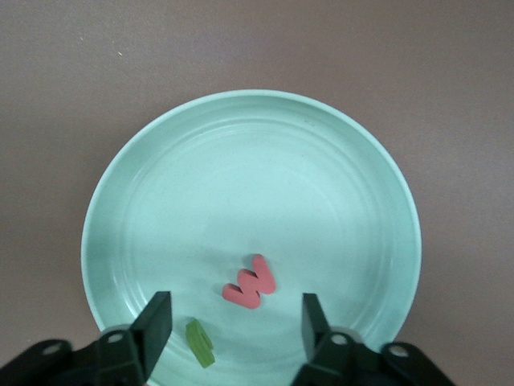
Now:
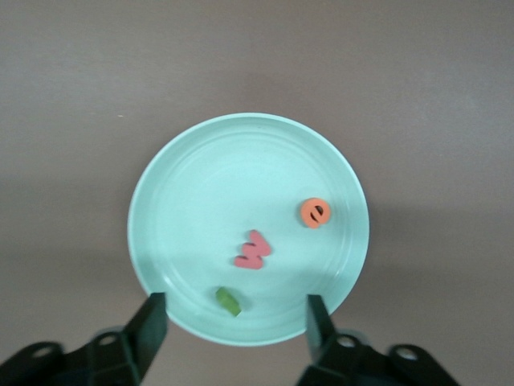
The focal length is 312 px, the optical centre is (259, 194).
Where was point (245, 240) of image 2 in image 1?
[244, 265]
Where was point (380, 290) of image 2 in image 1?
hidden
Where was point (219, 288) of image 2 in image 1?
[192, 320]
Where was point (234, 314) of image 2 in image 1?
[204, 364]
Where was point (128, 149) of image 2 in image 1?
[117, 103]
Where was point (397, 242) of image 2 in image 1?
[435, 314]
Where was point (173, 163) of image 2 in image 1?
[176, 138]
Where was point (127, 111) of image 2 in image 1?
[130, 50]
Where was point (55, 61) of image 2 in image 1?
out of view
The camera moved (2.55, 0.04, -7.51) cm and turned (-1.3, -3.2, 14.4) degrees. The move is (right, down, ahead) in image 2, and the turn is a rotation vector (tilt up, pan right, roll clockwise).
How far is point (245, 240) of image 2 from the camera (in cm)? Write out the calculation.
Same point in image 1: (244, 265)
Lens distortion: small
With the camera's turn undone = (244, 265) rotated by (1.3, 3.2, -14.4) degrees = (278, 257)
Parallax in x = 278 - 245 = 33 px
Pixels from centre = 278 - 259 = 19 px
Depth = (focal length · move right - pixels from centre · move ahead) / parallax = (312 · 2.55 - 19 · (-7.51)) / 33 = (795.6 - (-142.69)) / 33 = 938.29 / 33 = 28.4 cm
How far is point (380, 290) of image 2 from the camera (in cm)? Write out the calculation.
Same point in image 1: hidden, so can't triangulate
Depth ≈ 29.5 cm
